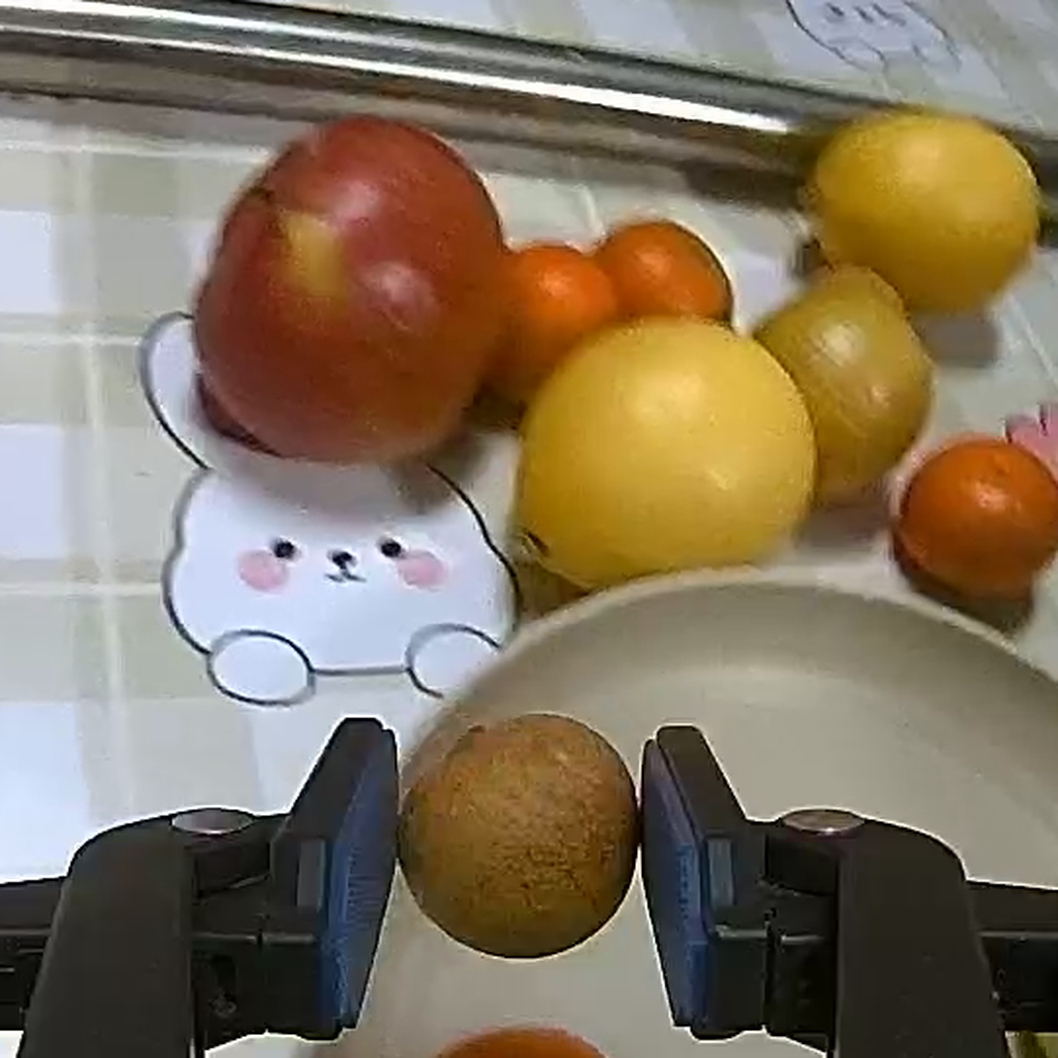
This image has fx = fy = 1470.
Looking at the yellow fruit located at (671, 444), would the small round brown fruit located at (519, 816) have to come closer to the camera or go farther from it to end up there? farther
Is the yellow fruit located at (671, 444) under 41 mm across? nope
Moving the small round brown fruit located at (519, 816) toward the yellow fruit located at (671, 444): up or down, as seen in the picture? up
